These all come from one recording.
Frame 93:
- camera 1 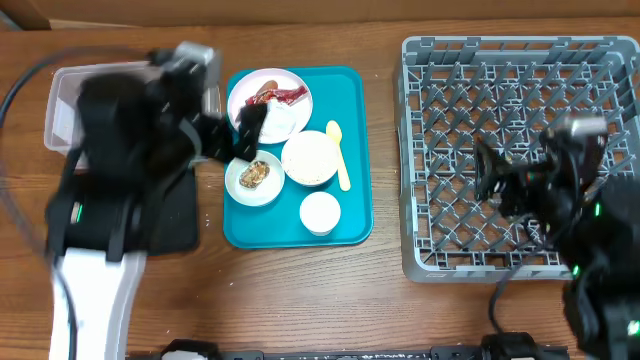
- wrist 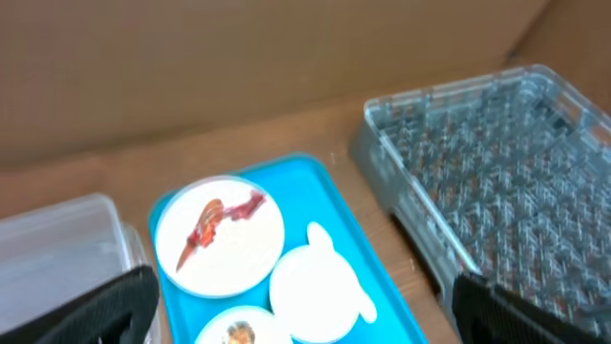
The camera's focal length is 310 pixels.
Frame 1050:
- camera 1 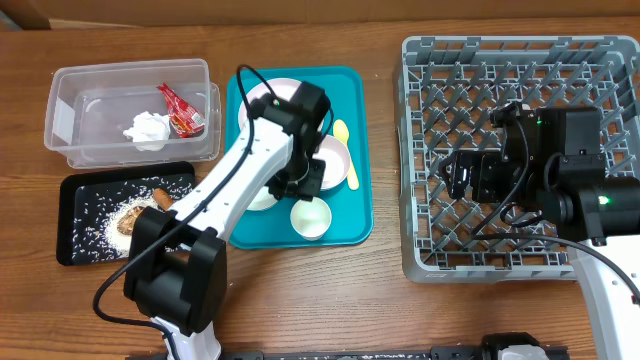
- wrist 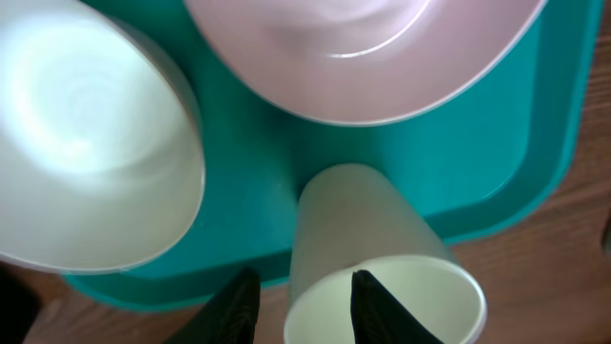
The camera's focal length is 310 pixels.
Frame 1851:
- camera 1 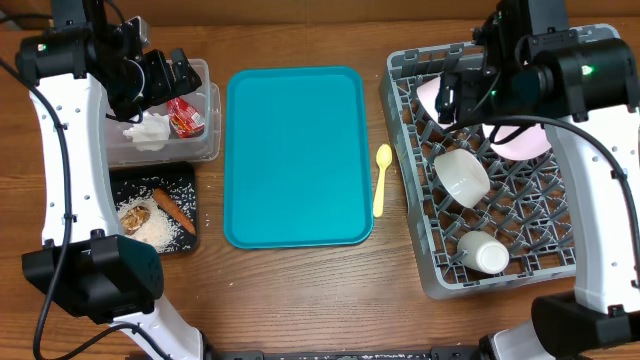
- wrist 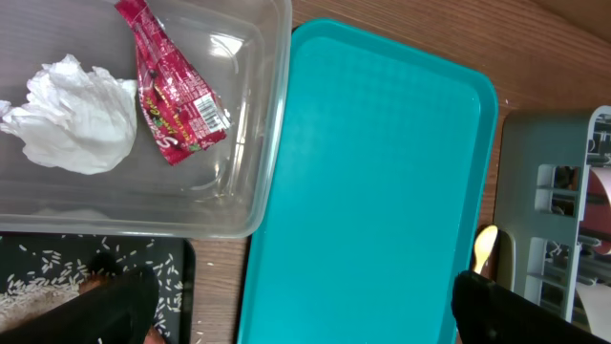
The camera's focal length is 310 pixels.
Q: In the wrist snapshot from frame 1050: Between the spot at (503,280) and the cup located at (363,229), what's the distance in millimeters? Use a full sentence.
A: The distance separating the spot at (503,280) and the cup located at (363,229) is roughly 194 mm.
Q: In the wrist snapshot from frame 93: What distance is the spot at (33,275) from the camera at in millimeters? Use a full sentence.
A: The camera sees the spot at (33,275) at a depth of 415 mm.
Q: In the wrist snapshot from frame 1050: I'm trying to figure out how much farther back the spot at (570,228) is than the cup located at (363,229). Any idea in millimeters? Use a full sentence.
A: The front-to-back separation from the cup located at (363,229) back to the spot at (570,228) is 103 mm.
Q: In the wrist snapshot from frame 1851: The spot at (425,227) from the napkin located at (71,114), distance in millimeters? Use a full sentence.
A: The 3D distance between the spot at (425,227) and the napkin located at (71,114) comes to 398 mm.
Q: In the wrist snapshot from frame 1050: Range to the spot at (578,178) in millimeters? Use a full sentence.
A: The distance from the camera to the spot at (578,178) is 194 mm.
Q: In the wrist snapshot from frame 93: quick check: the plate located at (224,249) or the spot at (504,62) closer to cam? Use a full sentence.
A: Of the plate located at (224,249) and the spot at (504,62), the one in front from the camera's view is the plate located at (224,249).
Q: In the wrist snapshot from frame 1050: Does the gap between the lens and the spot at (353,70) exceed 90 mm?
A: yes
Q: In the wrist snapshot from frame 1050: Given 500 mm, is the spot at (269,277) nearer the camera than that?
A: yes
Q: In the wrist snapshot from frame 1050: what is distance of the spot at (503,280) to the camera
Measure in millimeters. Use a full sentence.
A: The depth of the spot at (503,280) is 240 mm.
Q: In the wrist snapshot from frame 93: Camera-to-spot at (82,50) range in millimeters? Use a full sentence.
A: By my estimate, the spot at (82,50) is 405 mm from the camera.
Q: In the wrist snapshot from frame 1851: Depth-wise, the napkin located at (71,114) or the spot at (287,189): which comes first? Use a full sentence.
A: Of the napkin located at (71,114) and the spot at (287,189), the lower depth value goes to the napkin located at (71,114).
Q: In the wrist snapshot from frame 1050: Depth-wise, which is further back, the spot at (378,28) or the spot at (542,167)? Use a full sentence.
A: Checking the spot at (378,28) against the spot at (542,167), the farther from the camera turns out to be the spot at (542,167).
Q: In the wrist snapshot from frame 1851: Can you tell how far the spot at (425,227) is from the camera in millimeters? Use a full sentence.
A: Seen from the camera, the spot at (425,227) lies at a depth of 409 mm.
